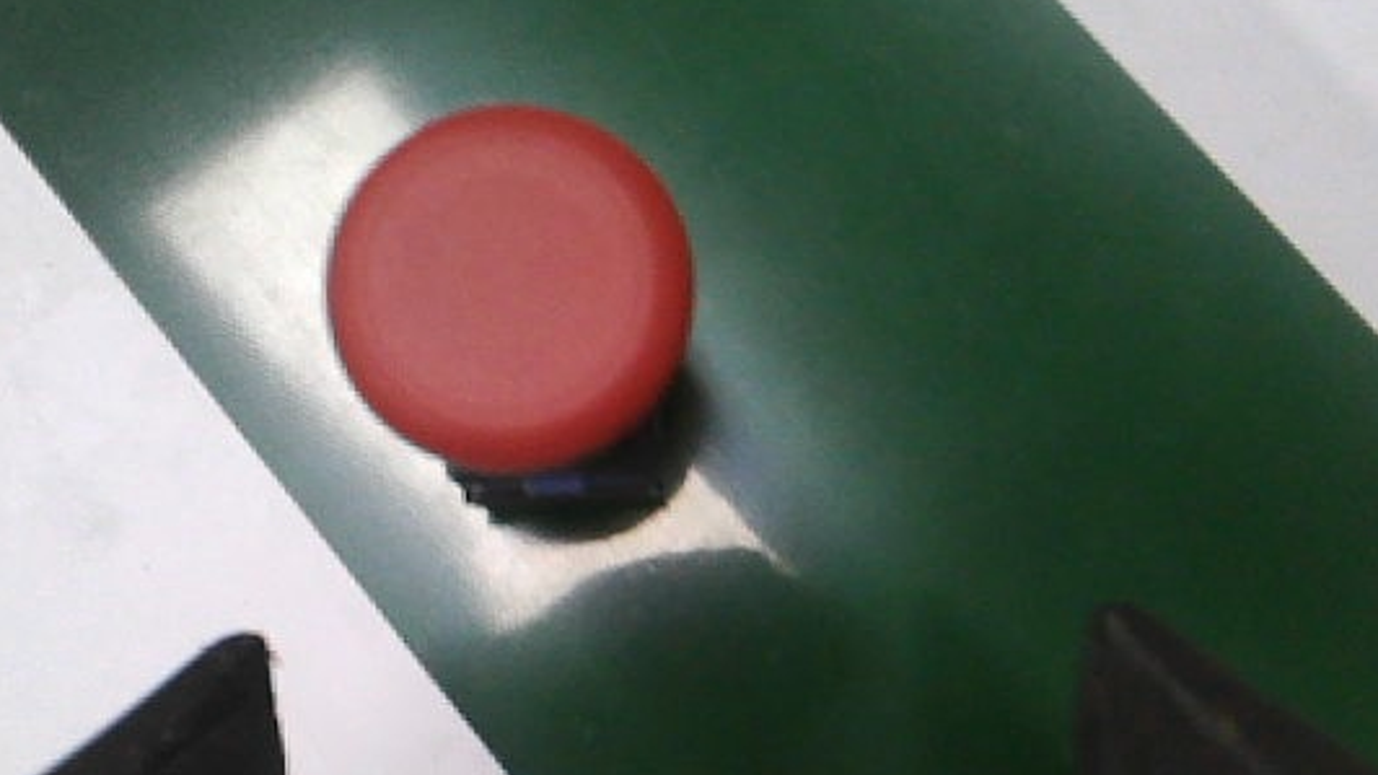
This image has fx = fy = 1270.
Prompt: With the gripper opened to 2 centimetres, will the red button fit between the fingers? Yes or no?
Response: no

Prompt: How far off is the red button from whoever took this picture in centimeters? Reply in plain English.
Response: The red button sits about 12.6 centimetres away.

